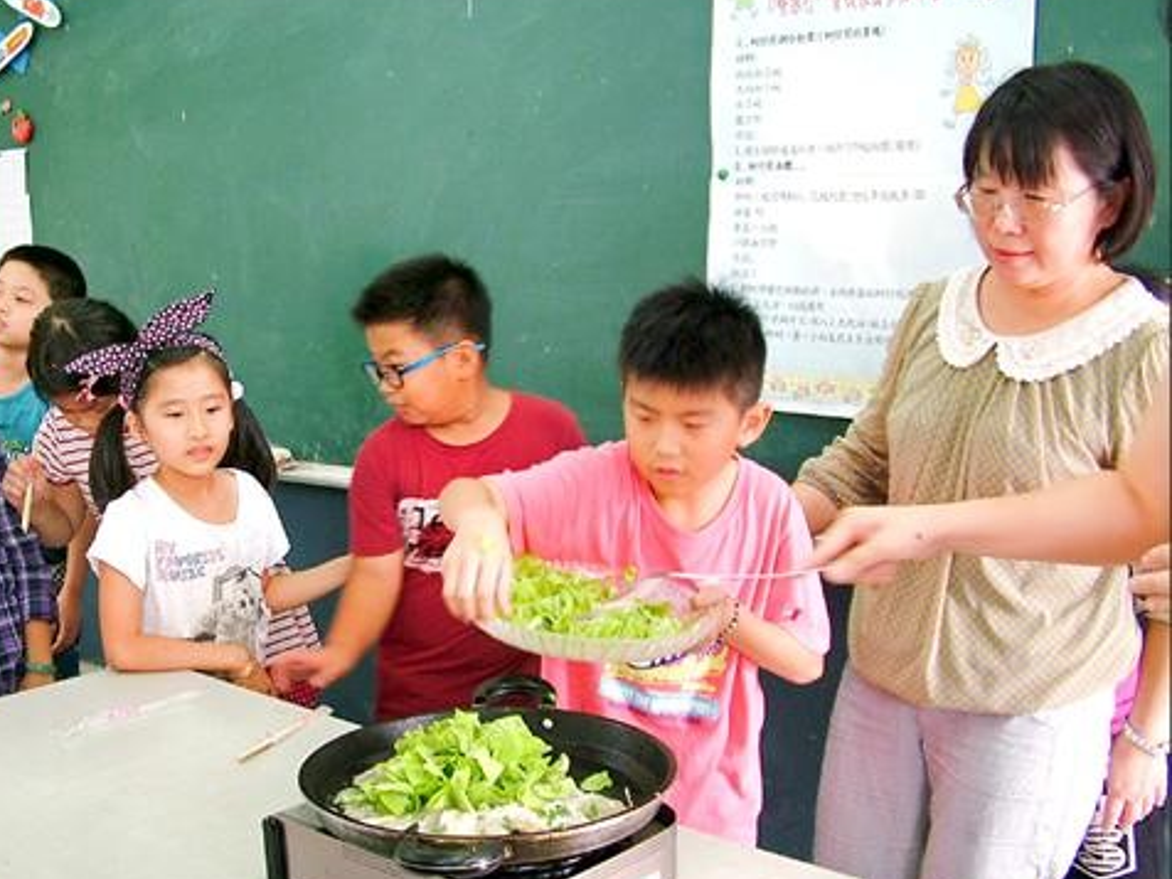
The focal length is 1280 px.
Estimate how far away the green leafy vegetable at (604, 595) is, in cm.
103.1
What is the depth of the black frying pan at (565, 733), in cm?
93.1
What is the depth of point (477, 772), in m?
0.916
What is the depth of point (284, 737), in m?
1.266
